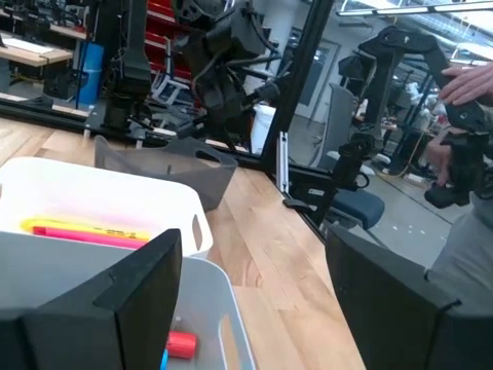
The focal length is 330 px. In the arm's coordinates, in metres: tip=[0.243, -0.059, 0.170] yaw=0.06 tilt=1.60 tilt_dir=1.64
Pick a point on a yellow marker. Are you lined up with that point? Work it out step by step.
Yellow marker: pixel (33, 222)
Spot straight below the gripper: below the image
Gap right in the image: about -0.183 m
Gap up in the image: about 0.233 m
Image right, in the arm's axes = (cos(yaw), sin(yaw)) = (cos(0.06), sin(0.06)) = (0.998, 0.060)
Image up, in the arm's axes = (-sin(yaw), cos(yaw)) = (-0.060, 0.998)
Move = gap right * image right + gap up * image up = -0.183 * (0.998, 0.060) + 0.233 * (-0.060, 0.998) = (-0.197, 0.222) m
Target = tip + move = (0.243, -0.059) + (-0.197, 0.222) = (0.046, 0.163) m
Length of the move = sqrt((-0.197)^2 + 0.222^2) = 0.297 m
Lined up (within 0.02 m)? 0.297 >= 0.02, so no
